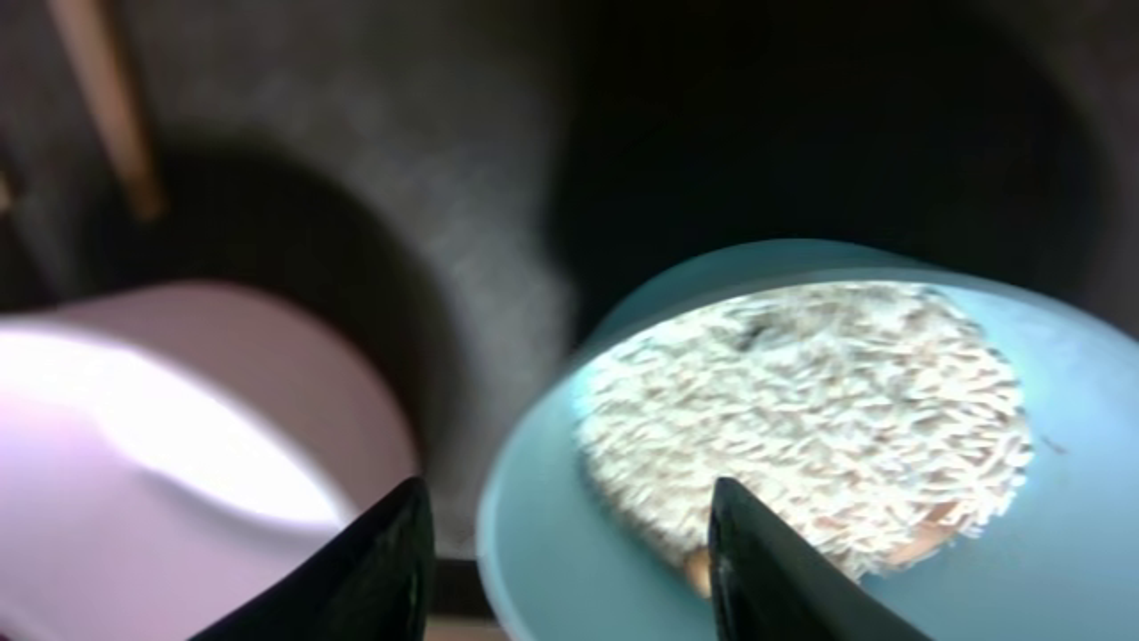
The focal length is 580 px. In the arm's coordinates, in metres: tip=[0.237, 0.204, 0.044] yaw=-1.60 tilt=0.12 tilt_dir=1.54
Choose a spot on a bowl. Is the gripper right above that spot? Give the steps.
Bowl: at (1034, 581)
Where the gripper would land: (589, 385)
Error right in the picture ≈ 0.097 m
Error up in the picture ≈ -0.028 m
Picture right, in the arm's axes = (cos(yaw), sin(yaw)) = (cos(-1.60), sin(-1.60)) = (-0.029, -1.000)
Picture up, in the arm's axes = (-sin(yaw), cos(yaw)) = (1.000, -0.029)
Move = error right * picture right + error up * picture up = 0.097 * (-0.029, -1.000) + (-0.028) * (1.000, -0.029) = (-0.031, -0.096) m
Target = tip + move = (0.237, 0.204) + (-0.031, -0.096) = (0.206, 0.108) m
Length of the move = sqrt((-0.031)^2 + (-0.096)^2) = 0.101 m
Lined up (within 0.02 m)? 0.101 >= 0.02, so no
